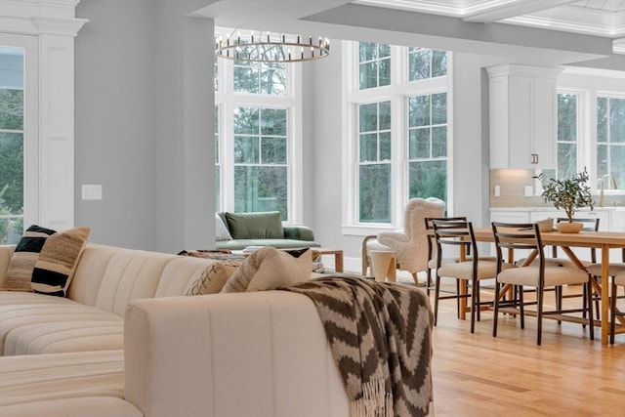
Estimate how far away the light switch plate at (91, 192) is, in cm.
663.7
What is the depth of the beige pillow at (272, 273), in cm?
311.3
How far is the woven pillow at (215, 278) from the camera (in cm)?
333.2
